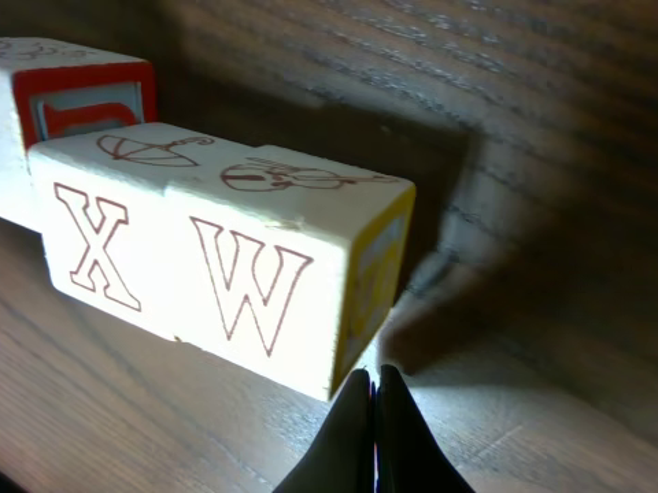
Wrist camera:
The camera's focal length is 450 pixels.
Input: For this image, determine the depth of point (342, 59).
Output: roughly 78 millimeters
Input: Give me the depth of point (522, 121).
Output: roughly 68 millimeters
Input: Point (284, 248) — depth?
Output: roughly 61 millimeters
